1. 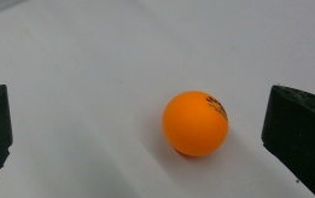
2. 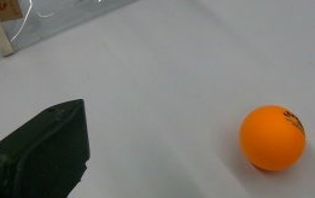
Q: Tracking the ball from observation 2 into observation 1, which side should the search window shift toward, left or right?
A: left
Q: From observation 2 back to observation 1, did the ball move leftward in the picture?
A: yes
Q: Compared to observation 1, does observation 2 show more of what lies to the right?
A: no
